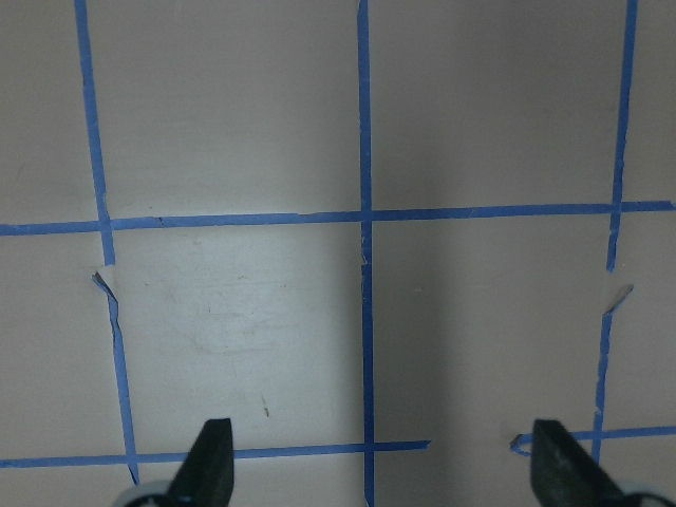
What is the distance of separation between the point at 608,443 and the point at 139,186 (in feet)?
1.785

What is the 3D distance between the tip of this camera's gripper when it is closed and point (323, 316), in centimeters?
32.0

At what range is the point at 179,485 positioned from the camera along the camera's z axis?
111 mm

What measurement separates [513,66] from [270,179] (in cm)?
24.4

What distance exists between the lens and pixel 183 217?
45.4 cm

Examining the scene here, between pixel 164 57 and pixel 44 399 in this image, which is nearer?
pixel 164 57

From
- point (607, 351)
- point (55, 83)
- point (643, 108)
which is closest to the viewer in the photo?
point (55, 83)

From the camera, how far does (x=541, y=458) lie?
0.138 m

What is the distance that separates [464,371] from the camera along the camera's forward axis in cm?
49.7

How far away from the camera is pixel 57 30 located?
419 mm

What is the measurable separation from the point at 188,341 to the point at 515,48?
16.19 inches

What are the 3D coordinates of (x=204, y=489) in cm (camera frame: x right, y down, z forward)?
(-3.3, 5.7, 11.6)

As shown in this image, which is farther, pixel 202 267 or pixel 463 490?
pixel 463 490

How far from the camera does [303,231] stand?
46.2cm

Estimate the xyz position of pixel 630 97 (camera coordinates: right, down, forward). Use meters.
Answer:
(0.268, -0.144, 0.454)

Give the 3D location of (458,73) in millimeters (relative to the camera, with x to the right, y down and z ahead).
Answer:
(105, -162, 442)

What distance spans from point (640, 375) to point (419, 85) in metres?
0.375

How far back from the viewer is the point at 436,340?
1.604 ft

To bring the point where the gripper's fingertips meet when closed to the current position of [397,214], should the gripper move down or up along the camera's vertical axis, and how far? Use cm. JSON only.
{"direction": "up", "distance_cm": 9.4}

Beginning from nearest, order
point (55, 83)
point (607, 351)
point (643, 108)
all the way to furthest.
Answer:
point (55, 83)
point (643, 108)
point (607, 351)

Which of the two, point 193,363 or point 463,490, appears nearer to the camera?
point 193,363

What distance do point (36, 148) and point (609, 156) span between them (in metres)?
0.529

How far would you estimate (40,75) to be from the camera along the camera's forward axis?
1.395 feet

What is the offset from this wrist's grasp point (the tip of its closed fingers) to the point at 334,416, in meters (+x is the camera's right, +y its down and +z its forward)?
(-0.020, 0.109, 0.339)

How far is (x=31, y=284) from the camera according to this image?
18.08 inches

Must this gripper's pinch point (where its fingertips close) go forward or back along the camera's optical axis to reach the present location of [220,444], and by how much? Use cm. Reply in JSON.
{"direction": "back", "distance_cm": 2.9}

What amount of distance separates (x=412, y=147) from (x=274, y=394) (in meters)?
0.278
